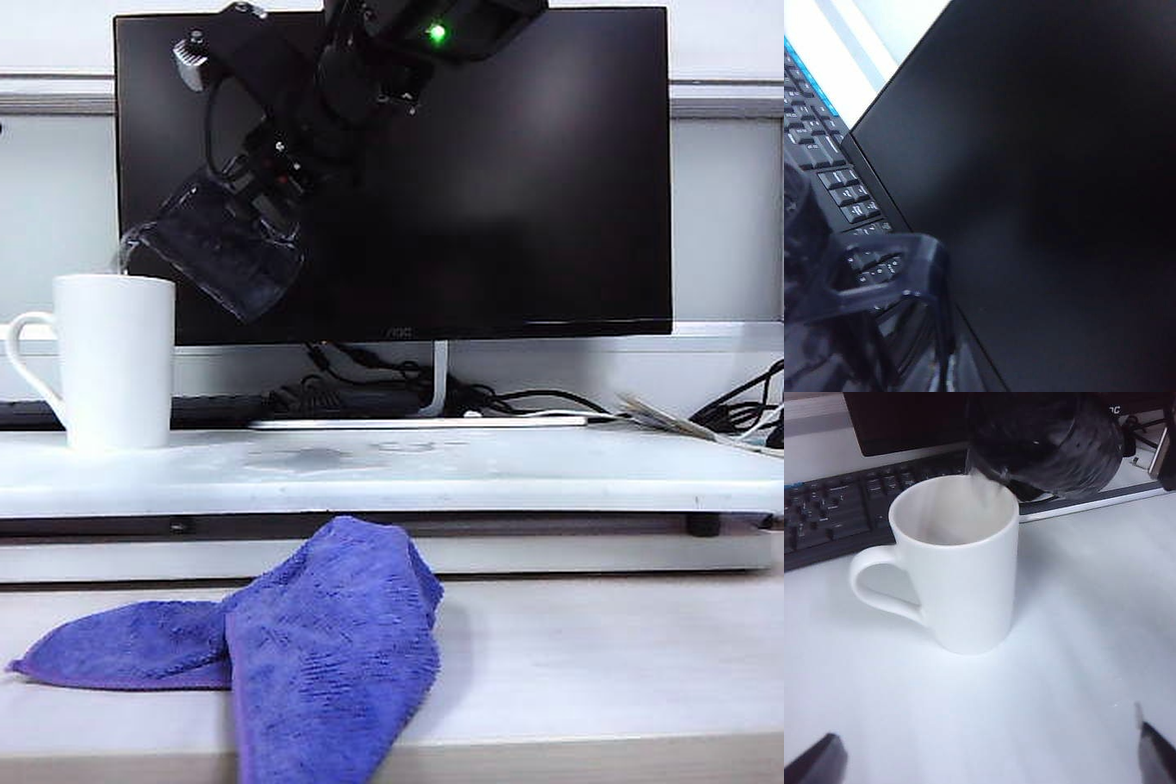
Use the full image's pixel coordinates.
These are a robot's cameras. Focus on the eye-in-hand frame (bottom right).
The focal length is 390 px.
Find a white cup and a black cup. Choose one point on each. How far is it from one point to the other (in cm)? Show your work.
White cup: at (959, 575), depth ≈ 25.2 cm
Black cup: at (1044, 433), depth ≈ 22.5 cm
Gap across the image ≈ 9.7 cm
Depth gap = 25.2 - 22.5 = 2.7 cm
Total distance = √(gap across the image² + depth gap²) = √(9.7² + 2.7²) = 10.1 cm
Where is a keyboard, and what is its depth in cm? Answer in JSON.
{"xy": [803, 523], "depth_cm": 40.9}
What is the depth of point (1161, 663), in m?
0.323
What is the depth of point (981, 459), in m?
0.241
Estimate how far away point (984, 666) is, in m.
0.321
